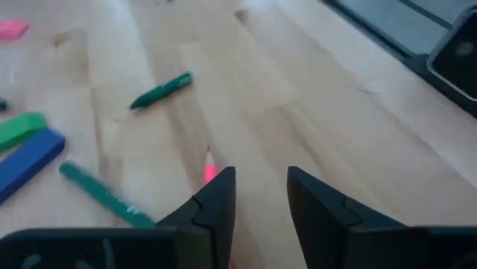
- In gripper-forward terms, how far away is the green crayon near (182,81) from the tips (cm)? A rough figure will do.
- 9 cm
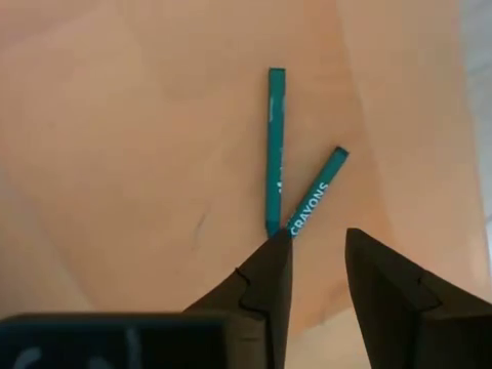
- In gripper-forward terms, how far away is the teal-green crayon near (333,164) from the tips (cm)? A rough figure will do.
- 7 cm
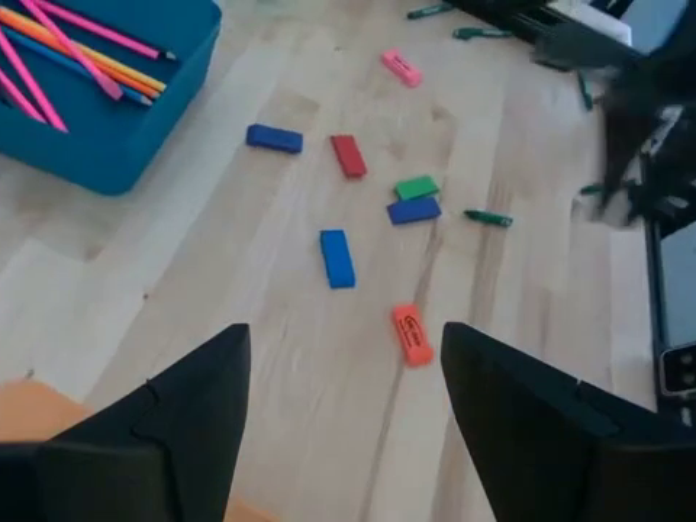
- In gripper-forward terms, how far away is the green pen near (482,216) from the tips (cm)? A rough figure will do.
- 34 cm
